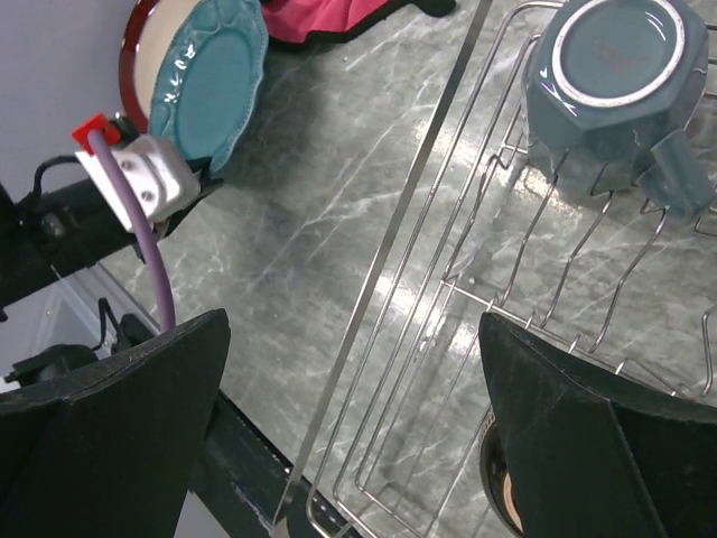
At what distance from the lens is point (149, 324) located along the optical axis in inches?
22.07

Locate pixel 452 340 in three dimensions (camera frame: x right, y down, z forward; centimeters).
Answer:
(6.9, 6.0, 35.9)

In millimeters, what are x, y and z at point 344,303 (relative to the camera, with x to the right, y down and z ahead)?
(-21, 34, 412)

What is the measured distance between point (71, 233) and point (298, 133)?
0.741 ft

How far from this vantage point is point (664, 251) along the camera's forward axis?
28.6cm

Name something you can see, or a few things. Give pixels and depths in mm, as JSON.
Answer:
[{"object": "grey-blue mug", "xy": [614, 70], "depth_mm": 177}]

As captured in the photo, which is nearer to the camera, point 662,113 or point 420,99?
point 662,113

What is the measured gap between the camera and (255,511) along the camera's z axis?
1.516 feet

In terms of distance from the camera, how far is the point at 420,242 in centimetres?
37.4

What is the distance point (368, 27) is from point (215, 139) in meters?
0.18

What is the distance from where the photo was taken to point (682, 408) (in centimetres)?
6.9

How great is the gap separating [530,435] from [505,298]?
0.24 meters

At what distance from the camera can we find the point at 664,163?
0.20 m

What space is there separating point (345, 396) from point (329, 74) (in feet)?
1.01

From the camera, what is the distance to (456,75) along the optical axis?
35.9 cm

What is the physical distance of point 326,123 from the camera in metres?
0.42

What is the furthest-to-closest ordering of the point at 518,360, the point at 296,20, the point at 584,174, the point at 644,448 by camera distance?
1. the point at 296,20
2. the point at 584,174
3. the point at 518,360
4. the point at 644,448

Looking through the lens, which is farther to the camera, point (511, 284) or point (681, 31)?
point (511, 284)
